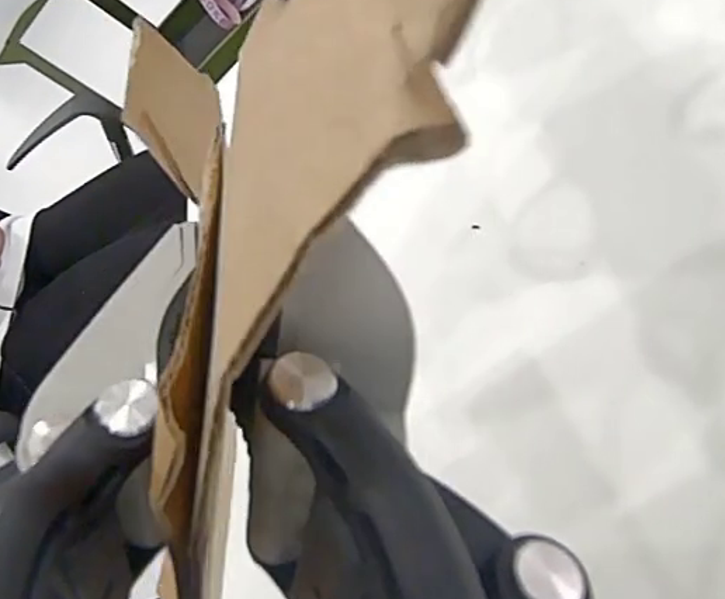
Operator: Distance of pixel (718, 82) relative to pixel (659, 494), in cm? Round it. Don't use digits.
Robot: seventeen centimetres
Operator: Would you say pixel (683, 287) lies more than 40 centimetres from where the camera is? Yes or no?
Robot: no
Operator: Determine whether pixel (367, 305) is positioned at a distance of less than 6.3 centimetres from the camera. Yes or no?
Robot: no
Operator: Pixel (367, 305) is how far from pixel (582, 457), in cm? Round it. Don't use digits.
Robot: twenty centimetres
